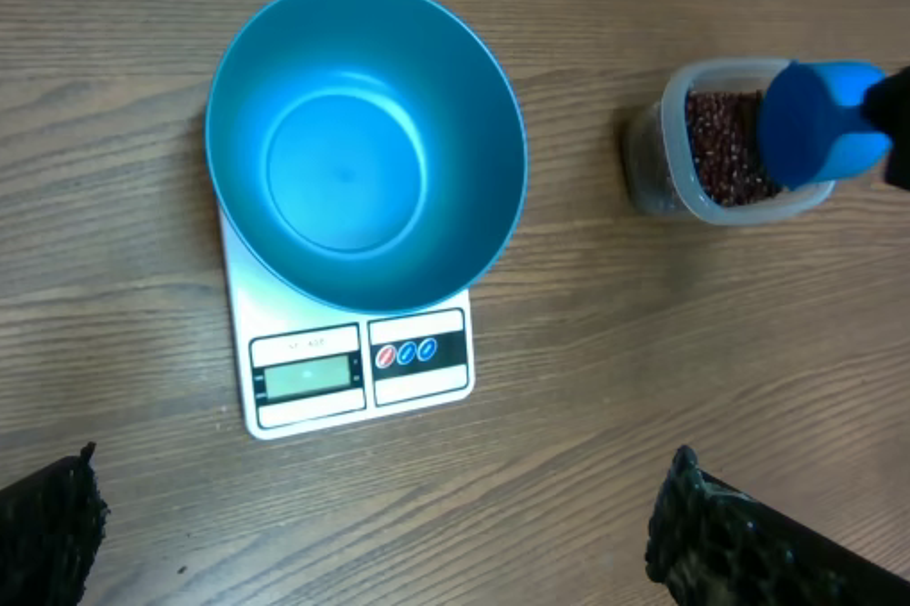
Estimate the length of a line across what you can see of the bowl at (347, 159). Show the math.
Actual size ≈ 16.6 cm
Edges: (245, 25), (487, 267)
Apparent size = √((487 − 245)² + (267 − 25)²) = 342 px
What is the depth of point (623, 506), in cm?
44.8
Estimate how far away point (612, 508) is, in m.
0.44
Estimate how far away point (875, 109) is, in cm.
33.0
